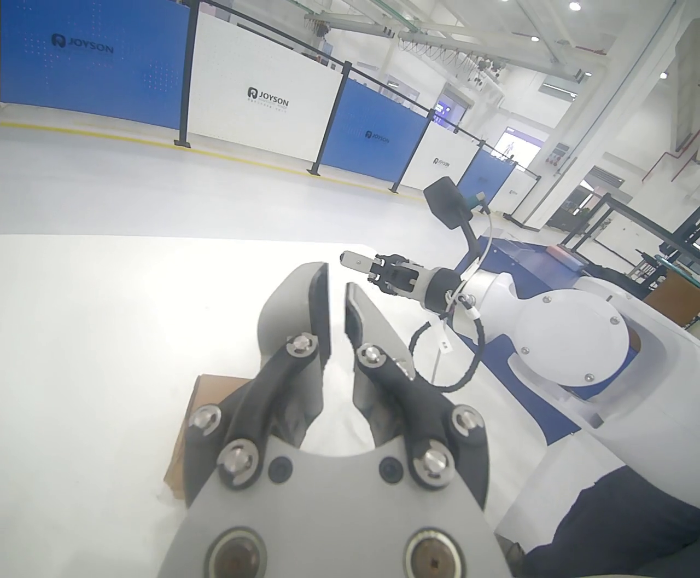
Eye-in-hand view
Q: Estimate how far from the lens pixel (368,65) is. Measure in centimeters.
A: 483.2 cm.
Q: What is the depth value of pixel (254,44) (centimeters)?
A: I'd say 217.0 cm.
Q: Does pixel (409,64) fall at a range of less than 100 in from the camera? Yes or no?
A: No.
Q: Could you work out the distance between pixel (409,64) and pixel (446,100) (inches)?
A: About 45.0 in.
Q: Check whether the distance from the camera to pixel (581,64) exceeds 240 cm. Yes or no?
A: Yes.
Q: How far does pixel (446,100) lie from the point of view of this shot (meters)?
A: Approximately 5.542 m.
